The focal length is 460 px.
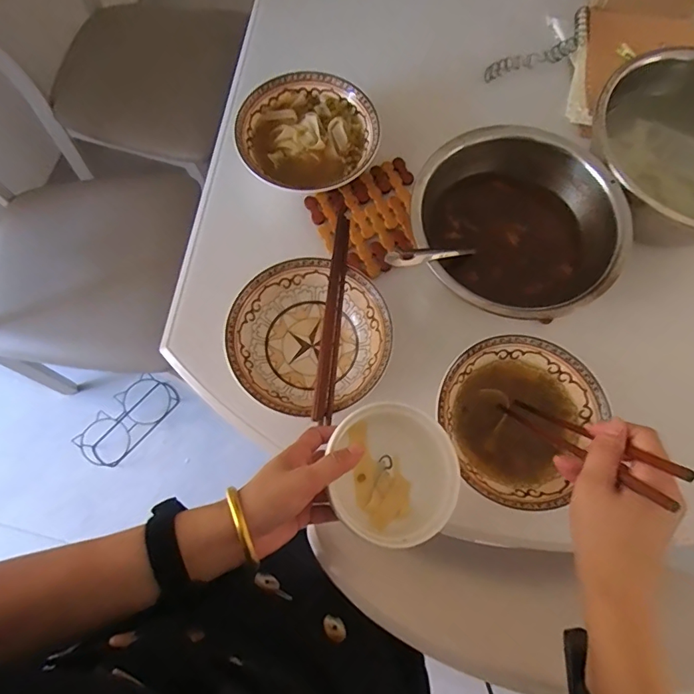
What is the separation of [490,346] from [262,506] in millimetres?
300

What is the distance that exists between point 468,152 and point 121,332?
754 millimetres

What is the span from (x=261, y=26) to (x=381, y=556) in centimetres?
77.0

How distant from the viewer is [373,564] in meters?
0.488

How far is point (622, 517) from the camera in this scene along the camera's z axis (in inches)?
12.00

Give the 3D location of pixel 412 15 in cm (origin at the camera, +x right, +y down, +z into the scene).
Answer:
(11.8, -59.8, 83.7)

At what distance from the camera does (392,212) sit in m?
0.608

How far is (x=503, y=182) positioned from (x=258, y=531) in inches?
19.13

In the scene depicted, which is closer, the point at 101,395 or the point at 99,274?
the point at 99,274

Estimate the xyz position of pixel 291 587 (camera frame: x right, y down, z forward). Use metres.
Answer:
(-0.046, 0.198, 0.382)

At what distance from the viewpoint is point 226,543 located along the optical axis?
0.337 m

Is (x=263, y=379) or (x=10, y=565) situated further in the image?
(x=263, y=379)

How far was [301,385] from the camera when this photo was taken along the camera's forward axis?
0.532 meters

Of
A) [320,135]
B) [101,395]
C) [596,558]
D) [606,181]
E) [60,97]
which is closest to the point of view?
[596,558]

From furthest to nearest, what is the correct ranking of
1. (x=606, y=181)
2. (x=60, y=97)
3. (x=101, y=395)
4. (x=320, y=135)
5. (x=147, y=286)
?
1. (x=101, y=395)
2. (x=60, y=97)
3. (x=147, y=286)
4. (x=320, y=135)
5. (x=606, y=181)

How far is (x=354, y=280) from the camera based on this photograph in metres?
0.532

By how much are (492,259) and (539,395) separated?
6.59 inches

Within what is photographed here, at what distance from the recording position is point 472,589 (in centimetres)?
47.9

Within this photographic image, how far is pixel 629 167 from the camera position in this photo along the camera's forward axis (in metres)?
0.606

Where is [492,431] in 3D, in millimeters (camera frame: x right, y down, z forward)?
(159, 92, 505)

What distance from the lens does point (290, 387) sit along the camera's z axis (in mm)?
525

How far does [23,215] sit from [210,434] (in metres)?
0.679

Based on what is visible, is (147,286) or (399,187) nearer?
(399,187)
